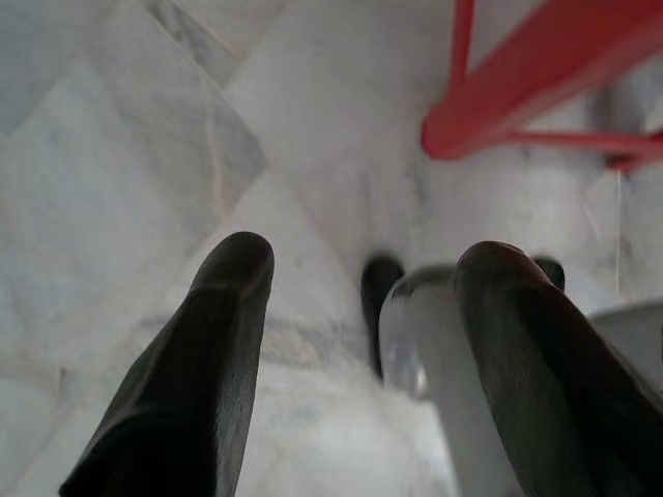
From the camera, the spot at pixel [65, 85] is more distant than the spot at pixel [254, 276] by 55.4 cm.
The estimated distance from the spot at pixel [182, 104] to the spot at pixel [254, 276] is 63.3 cm.
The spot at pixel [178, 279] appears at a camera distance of 66.4 cm.
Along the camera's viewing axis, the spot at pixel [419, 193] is 63.9 cm out.
